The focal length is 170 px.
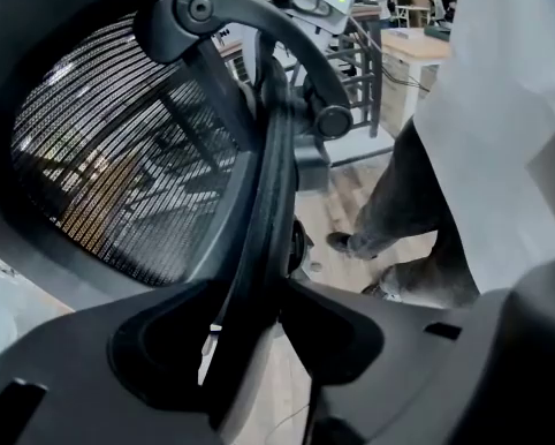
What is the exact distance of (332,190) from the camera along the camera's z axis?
4.030 feet

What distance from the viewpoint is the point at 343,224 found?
1.11 meters

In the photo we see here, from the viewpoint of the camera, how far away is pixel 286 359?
838 millimetres

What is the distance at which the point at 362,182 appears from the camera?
1.20 m

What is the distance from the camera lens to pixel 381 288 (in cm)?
84.7

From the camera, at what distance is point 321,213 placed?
3.861 ft

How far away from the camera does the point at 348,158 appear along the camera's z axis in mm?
1273

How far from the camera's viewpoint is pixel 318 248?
109.0cm
